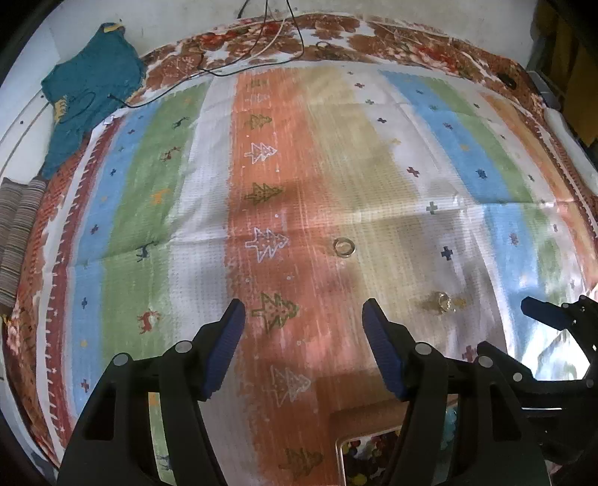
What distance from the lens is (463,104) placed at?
360mm

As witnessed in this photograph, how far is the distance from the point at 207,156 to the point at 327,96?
0.728ft

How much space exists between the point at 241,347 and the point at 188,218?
15.2 cm

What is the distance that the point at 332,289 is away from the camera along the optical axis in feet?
0.689

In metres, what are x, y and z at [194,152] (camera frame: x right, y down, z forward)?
(-0.154, -0.134, 0.283)

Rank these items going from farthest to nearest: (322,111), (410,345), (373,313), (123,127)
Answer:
1. (123,127)
2. (322,111)
3. (373,313)
4. (410,345)

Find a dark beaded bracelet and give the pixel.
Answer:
(368, 454)

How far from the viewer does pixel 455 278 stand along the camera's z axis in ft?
0.680

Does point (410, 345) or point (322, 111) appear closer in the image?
point (410, 345)

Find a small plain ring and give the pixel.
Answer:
(344, 248)

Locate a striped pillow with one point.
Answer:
(19, 232)

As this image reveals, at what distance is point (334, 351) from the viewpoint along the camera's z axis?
0.615ft

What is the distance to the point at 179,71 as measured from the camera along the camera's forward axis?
41.4 cm

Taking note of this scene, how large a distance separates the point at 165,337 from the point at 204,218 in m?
0.134

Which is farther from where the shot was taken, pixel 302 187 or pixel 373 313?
pixel 302 187

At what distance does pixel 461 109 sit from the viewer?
0.346m

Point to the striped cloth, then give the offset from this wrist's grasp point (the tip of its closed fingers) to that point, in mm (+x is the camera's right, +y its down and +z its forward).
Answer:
(131, 209), offset (-234, -85, 117)

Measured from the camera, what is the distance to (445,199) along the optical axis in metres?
0.241

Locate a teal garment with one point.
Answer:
(90,97)

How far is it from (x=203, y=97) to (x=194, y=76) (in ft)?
0.492

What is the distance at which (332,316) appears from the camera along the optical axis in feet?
0.656

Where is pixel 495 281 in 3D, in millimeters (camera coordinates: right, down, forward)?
(229, 42, 201)
